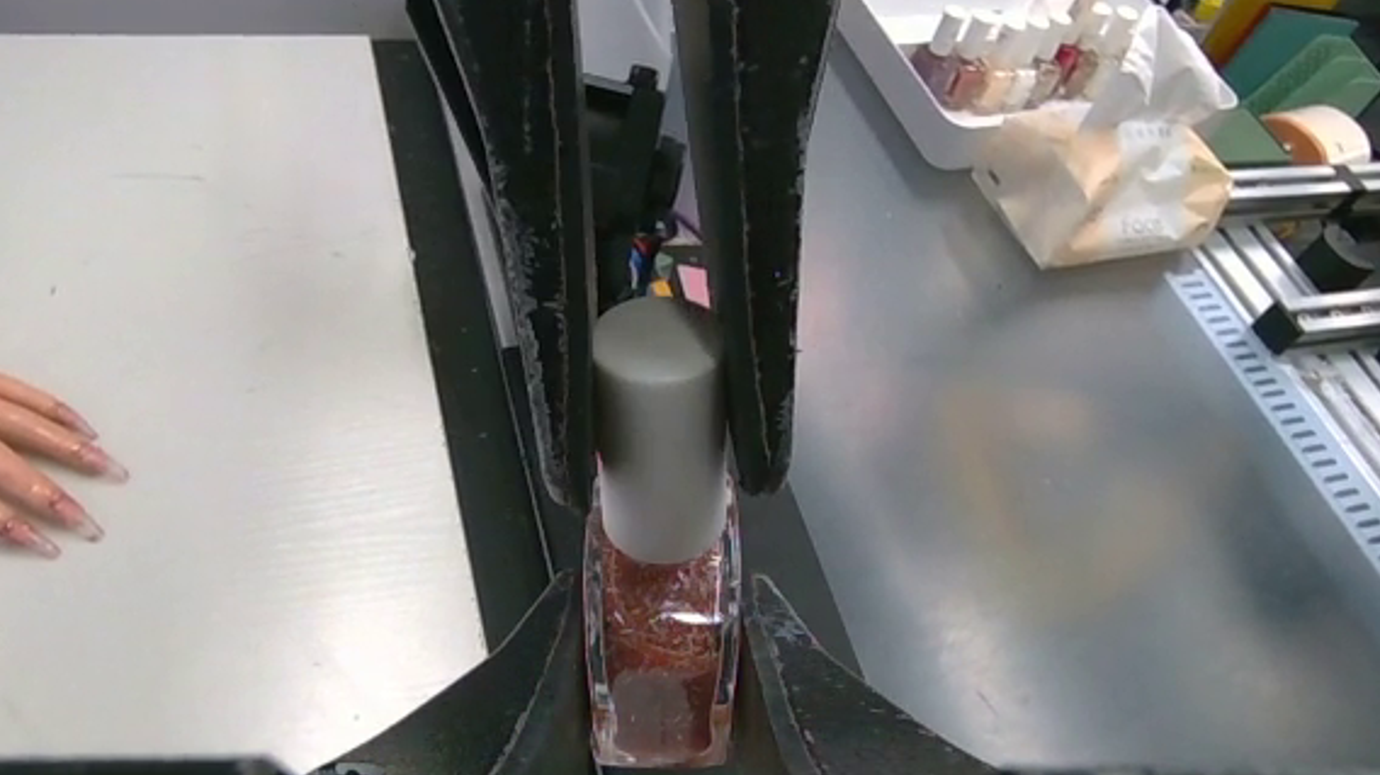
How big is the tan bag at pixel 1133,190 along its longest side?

about 6.1 inches

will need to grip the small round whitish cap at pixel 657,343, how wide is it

about 0.6 inches

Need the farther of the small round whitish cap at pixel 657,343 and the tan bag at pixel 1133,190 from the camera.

the tan bag

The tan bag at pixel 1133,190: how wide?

about 3.3 inches

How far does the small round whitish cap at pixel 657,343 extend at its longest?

about 1.3 inches

